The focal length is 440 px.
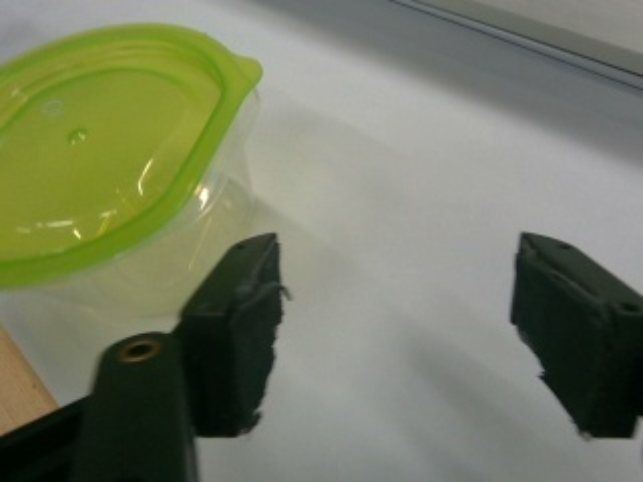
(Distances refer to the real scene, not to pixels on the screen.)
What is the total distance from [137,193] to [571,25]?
19.5cm

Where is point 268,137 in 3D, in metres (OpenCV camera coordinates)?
(-0.025, -0.049, 0.211)

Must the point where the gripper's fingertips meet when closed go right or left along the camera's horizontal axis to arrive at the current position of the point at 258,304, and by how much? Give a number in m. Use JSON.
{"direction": "left", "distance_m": 0.030}

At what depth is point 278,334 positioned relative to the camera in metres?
0.16

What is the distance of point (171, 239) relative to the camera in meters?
0.19

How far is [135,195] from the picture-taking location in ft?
0.41

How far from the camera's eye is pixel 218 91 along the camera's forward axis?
140 millimetres

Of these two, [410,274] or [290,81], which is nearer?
[410,274]

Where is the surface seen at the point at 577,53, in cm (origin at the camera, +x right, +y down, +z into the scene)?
(11.7, -8.6, 18.9)

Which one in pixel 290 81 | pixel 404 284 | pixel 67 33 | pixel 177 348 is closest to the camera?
pixel 177 348

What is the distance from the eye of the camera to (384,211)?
176mm

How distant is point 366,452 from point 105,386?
0.09m

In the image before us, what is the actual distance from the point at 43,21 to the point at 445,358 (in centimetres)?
34.0

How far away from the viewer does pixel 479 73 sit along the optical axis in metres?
0.20

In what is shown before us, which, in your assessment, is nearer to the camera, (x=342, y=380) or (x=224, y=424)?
(x=224, y=424)

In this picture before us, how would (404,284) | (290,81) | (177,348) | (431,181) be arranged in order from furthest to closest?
(290,81) > (431,181) > (404,284) > (177,348)

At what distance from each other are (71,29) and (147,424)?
0.33 m

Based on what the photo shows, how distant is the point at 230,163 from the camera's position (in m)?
0.21

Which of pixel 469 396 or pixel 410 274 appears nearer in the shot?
pixel 469 396

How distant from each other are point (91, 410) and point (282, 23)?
0.25 metres

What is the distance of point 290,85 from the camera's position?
8.95 inches

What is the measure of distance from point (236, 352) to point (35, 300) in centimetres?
15.9

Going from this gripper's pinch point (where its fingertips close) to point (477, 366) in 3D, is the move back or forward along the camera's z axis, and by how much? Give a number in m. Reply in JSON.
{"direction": "forward", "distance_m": 0.027}

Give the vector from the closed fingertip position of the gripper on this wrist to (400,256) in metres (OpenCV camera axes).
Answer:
(0.011, -0.001, 0.053)

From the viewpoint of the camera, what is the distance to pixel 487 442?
0.414ft

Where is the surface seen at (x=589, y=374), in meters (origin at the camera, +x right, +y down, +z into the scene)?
(0.044, 0.022, 0.068)

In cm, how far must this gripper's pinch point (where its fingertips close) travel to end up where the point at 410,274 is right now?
5.0
